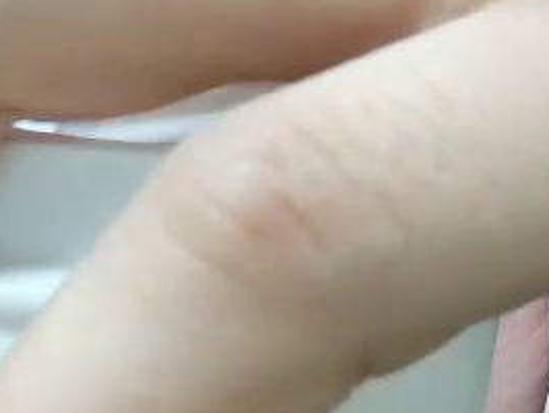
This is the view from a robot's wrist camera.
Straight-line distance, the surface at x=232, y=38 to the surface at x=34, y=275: 3 cm.
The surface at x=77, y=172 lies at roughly 6 cm from the camera.
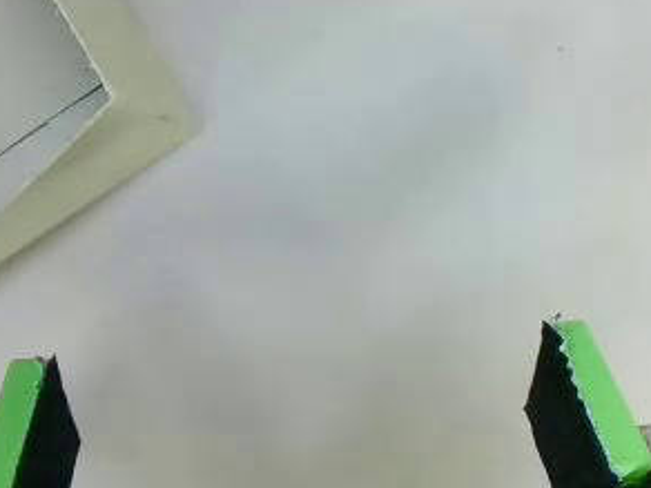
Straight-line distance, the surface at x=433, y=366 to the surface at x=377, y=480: 4 cm.
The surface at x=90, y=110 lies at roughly 25 cm from the camera.
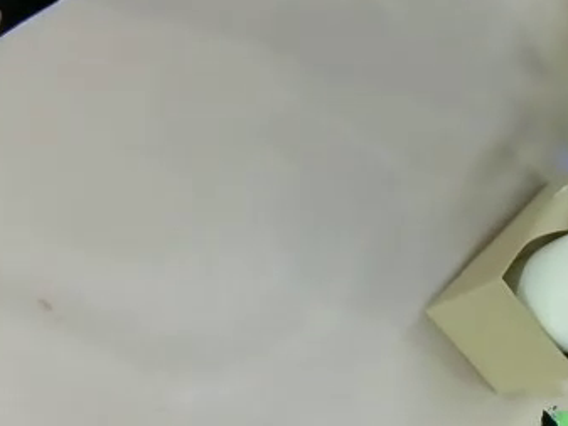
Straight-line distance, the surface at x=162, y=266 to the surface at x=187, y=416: 9 cm.
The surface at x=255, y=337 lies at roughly 38 cm from the camera.
